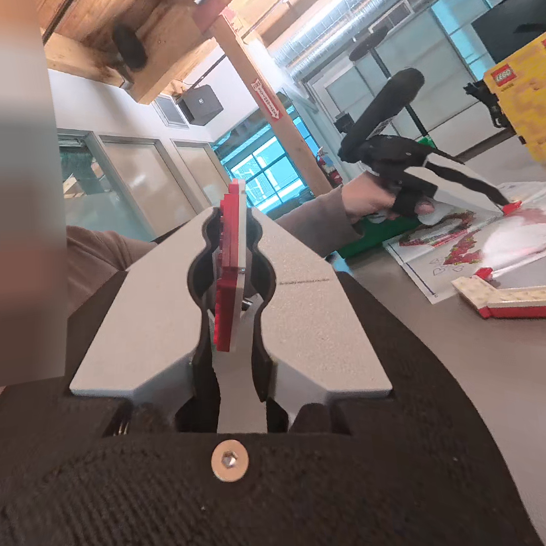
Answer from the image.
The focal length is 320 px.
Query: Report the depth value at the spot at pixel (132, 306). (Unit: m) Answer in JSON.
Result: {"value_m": 0.081}
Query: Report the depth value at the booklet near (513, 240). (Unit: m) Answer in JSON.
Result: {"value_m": 0.295}
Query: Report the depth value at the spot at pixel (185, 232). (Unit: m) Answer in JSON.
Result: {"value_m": 0.110}
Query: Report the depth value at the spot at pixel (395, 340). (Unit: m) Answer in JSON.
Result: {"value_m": 0.081}
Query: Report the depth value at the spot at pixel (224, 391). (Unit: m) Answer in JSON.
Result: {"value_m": 0.337}
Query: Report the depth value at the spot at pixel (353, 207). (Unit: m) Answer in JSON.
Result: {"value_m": 0.426}
